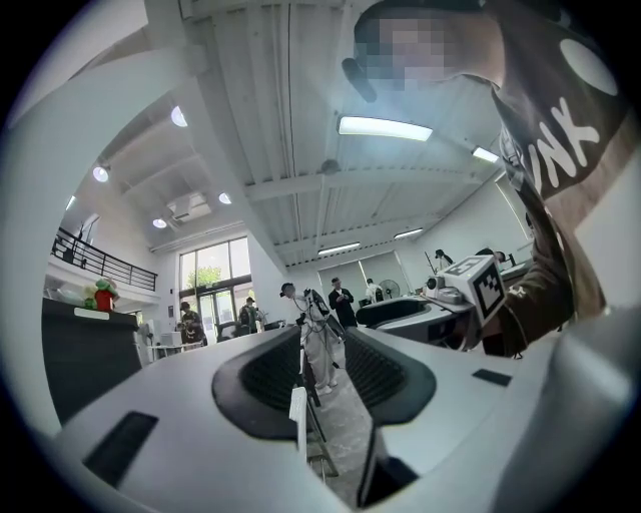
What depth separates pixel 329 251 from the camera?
3.887 metres

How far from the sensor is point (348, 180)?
6.564ft

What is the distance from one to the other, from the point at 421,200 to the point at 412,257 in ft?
9.972

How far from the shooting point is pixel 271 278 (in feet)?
16.568

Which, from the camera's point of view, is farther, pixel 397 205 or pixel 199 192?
pixel 199 192

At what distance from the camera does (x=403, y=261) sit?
18.670 feet

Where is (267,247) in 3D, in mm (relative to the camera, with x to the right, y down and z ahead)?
(-1152, -148, 3101)

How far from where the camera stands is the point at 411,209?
12.470 ft

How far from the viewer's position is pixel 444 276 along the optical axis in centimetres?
18.7

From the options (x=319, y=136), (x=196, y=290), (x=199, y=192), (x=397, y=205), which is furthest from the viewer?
(x=196, y=290)

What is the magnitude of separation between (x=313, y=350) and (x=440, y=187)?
4.438 metres

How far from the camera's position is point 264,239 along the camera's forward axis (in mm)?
2769

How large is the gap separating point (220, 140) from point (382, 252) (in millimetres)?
5859

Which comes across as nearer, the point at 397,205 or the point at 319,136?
the point at 319,136

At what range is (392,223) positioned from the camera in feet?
13.835

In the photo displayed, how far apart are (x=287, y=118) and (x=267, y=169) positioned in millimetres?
676

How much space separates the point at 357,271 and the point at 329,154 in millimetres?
4538

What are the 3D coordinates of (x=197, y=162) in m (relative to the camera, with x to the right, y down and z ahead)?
(-3.809, -2.827, 3.424)

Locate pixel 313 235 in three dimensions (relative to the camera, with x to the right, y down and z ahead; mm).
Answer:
(-207, -477, 3759)

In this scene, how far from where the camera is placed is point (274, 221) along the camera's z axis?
270.7cm

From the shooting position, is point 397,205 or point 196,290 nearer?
point 397,205

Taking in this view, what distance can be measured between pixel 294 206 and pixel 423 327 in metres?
2.574

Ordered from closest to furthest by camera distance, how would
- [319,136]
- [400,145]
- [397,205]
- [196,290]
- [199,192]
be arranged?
[319,136]
[400,145]
[397,205]
[199,192]
[196,290]
